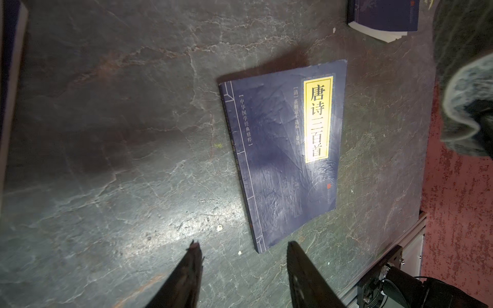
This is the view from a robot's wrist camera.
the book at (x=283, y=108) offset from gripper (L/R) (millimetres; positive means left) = -42
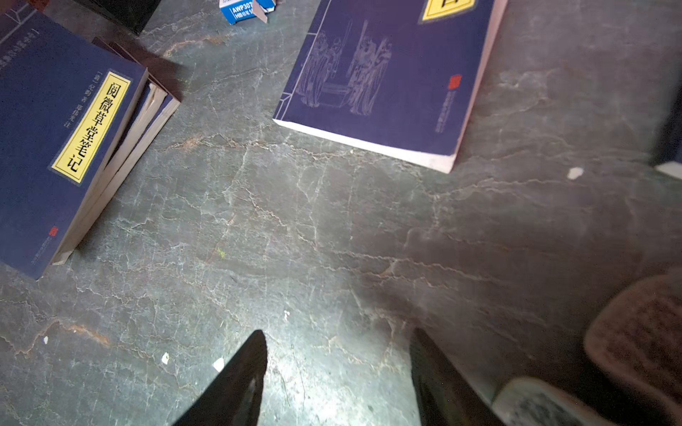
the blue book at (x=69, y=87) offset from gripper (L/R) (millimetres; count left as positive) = +254
